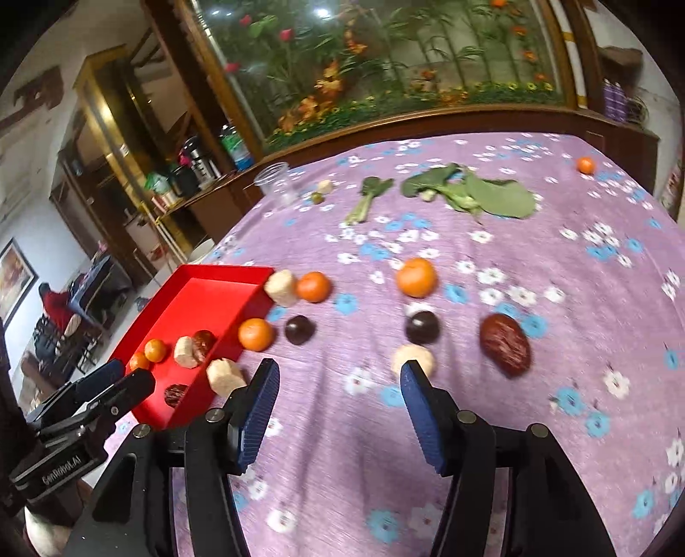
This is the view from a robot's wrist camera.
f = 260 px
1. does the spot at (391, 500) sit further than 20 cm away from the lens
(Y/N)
N.
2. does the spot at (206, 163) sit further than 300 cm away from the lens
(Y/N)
N.
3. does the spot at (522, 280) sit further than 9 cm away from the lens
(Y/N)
Y.
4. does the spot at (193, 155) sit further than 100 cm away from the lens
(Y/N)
Y.
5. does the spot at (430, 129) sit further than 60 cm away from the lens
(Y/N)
Y.
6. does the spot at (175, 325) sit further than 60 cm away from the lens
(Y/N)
N.
